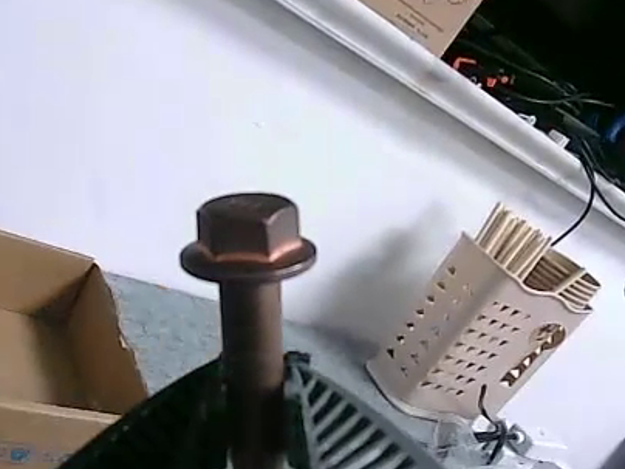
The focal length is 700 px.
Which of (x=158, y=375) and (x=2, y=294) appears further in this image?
(x=158, y=375)

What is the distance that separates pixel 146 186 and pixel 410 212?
0.272 meters

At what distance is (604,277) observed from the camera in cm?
85.6

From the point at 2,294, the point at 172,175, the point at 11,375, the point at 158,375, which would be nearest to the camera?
the point at 11,375

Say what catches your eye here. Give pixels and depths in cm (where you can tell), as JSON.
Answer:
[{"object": "copper-coloured hex-head bolt", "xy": [249, 240]}, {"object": "beige slotted holder", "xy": [491, 324], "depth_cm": 67.2}]

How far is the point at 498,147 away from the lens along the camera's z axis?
70.6 cm

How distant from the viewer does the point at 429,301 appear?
0.699 m

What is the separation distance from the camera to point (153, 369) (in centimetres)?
48.6

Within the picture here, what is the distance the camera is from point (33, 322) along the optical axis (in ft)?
1.439

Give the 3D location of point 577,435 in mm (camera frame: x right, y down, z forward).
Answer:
(369, 281, 990)

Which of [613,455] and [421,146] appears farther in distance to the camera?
[613,455]

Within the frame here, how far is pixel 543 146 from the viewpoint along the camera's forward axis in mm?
725

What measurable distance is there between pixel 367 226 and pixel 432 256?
10.2 centimetres

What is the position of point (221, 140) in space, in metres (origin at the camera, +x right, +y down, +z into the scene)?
(-0.071, -0.074, 0.548)

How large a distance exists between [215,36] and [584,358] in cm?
65.0

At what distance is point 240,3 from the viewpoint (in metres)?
0.513

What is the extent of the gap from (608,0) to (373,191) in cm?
53.3

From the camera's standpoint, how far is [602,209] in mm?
801
